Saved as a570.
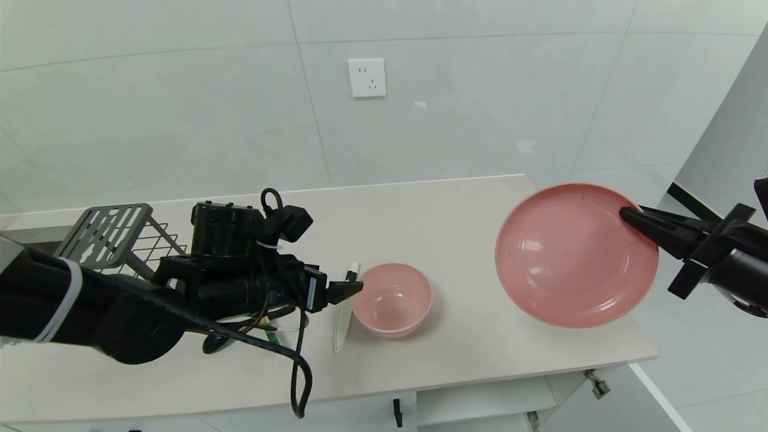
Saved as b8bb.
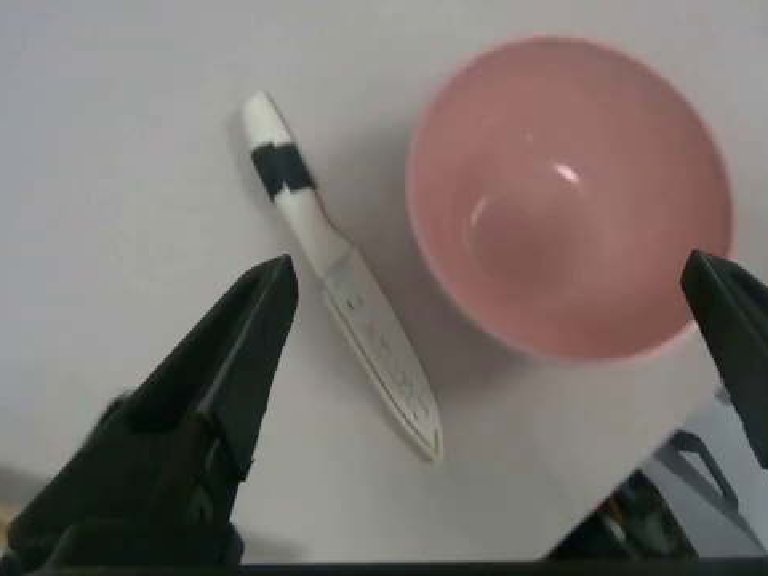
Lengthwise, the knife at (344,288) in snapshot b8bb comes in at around 20.6 cm.
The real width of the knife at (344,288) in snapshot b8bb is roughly 2.6 cm.
